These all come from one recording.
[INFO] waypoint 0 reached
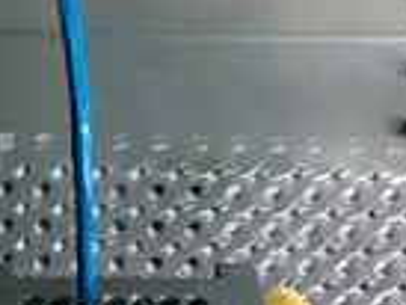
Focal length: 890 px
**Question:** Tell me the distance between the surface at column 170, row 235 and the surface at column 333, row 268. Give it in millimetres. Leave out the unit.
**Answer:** 88

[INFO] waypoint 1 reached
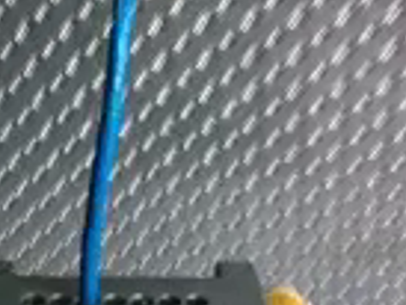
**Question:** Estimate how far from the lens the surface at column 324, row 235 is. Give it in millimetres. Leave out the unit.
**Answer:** 486

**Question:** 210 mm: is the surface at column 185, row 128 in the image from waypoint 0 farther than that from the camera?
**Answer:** yes

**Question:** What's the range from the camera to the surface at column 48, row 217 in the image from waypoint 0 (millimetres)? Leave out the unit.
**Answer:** 461

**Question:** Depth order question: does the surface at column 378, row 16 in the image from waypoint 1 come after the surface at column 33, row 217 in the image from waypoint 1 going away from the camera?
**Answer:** no

